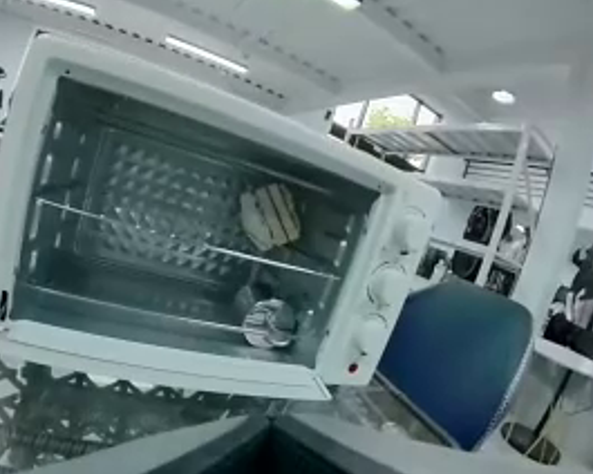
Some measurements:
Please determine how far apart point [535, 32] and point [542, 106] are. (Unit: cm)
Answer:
128.7 cm
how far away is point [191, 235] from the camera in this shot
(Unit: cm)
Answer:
Looks like 51.4 cm.
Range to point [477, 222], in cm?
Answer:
Around 290.4 cm.
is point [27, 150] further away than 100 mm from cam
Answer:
Yes
